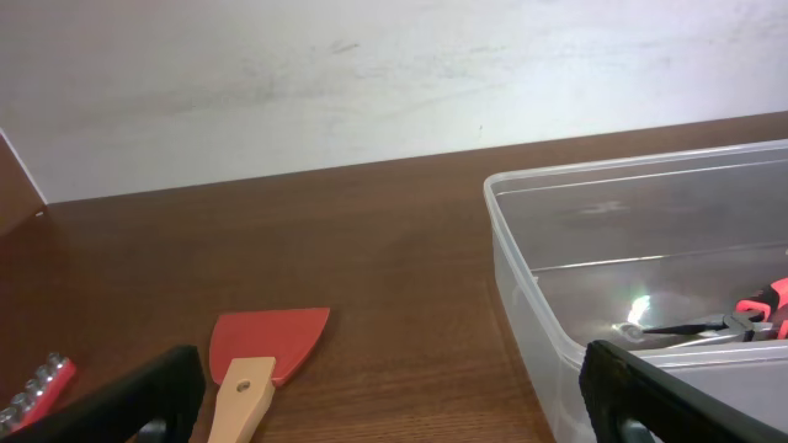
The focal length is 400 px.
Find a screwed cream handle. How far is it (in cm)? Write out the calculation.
Location: (244, 395)
Opposite edges: (217, 395), (269, 405)
Apparent span = √((269 − 217)² + (405 − 395)²) = 53 px
Physical span ≈ 3.6 cm
Distance = focal length × physical span ÷ apparent span = 400 × 3.6 ÷ 53 = 27.2 cm
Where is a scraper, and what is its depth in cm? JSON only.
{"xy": [264, 340], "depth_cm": 31.3}
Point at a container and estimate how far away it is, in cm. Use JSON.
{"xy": [638, 240], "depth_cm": 35.2}
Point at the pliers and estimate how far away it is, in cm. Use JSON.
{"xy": [745, 325], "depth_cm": 27.4}
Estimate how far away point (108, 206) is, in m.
0.600
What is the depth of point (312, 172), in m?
0.612
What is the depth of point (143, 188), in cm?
62.6
